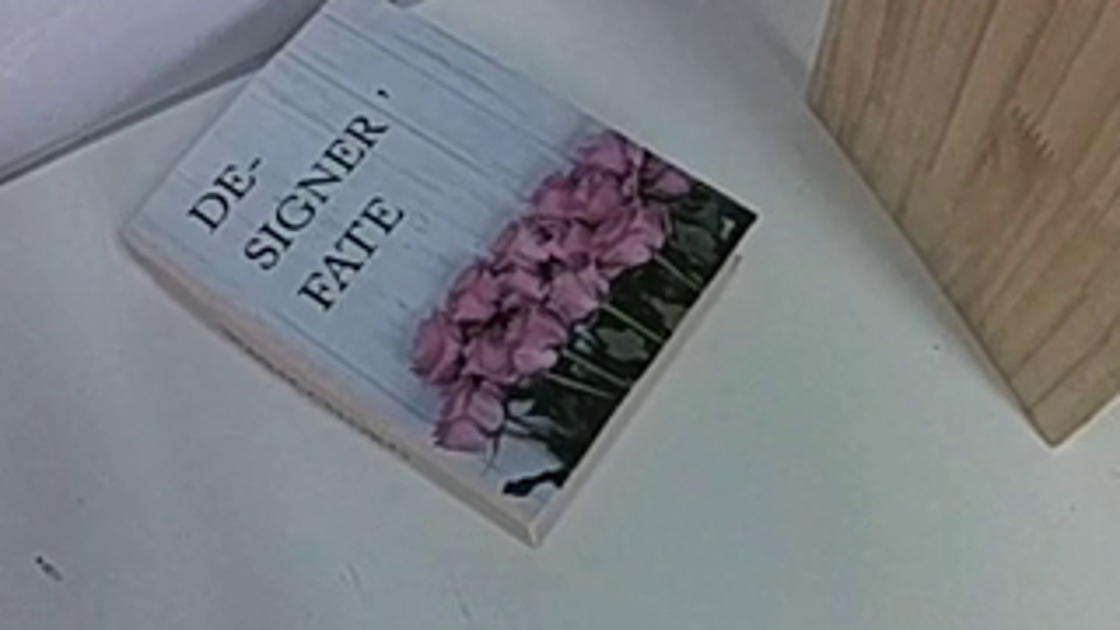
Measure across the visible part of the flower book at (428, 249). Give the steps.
Real size ≈ 15.7 cm
Endpoints: (325, 405), (536, 87)
Apparent size = sqrt((536 - 325)^2 + (405 - 87)^2) = 382 px
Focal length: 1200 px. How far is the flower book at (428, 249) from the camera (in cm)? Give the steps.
Distance = focal length * real size / apparent size = 1200 * 15.7 / 382 = 49.3 cm
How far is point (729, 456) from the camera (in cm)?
48.9
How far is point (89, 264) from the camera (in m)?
0.51
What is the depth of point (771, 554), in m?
0.47
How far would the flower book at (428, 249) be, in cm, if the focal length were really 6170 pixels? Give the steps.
Distance = focal length * real size / apparent size = 6170 * 15.7 / 382 = 253.6 cm
